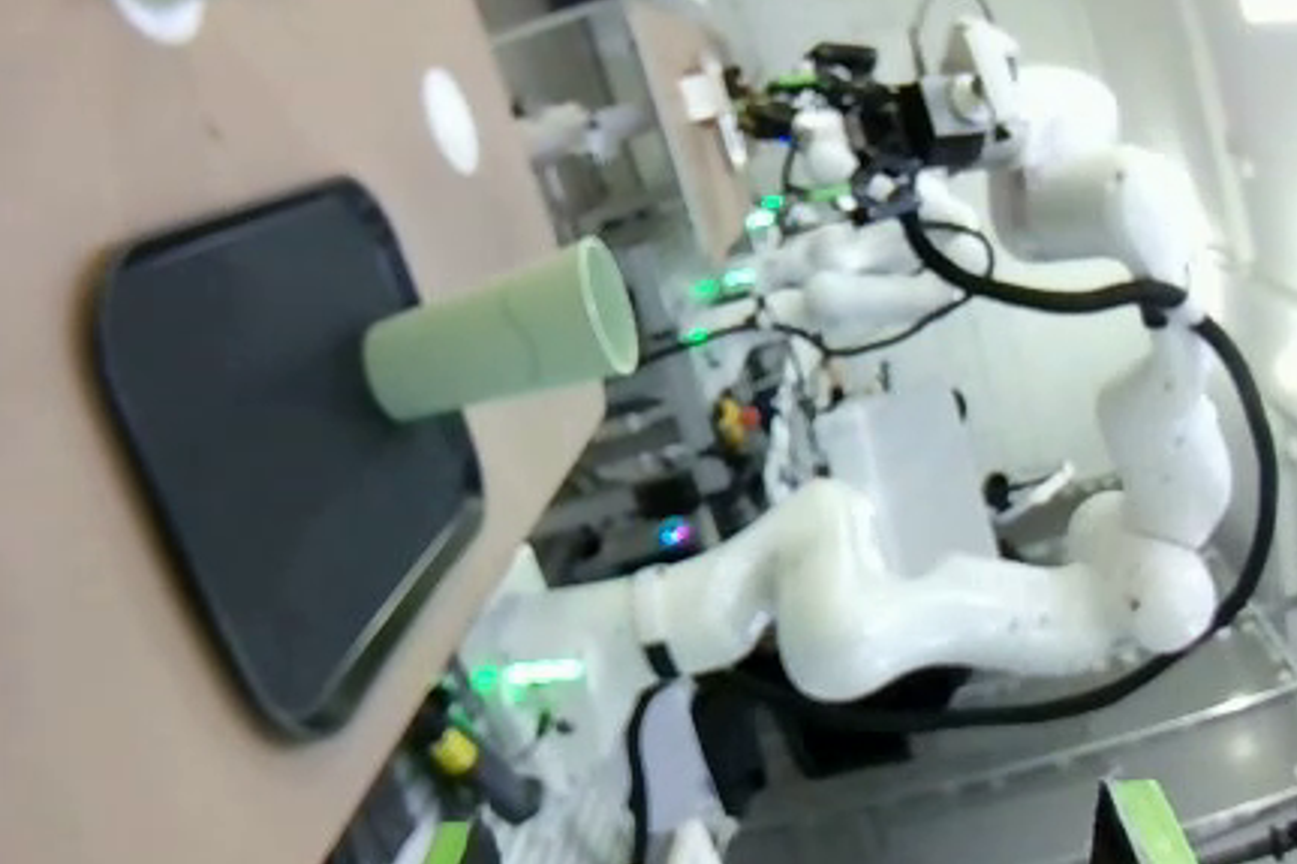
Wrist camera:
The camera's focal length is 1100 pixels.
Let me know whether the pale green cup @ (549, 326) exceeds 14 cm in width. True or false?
False
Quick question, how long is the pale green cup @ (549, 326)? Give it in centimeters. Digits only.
17.9
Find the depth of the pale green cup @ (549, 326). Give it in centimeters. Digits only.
64.4
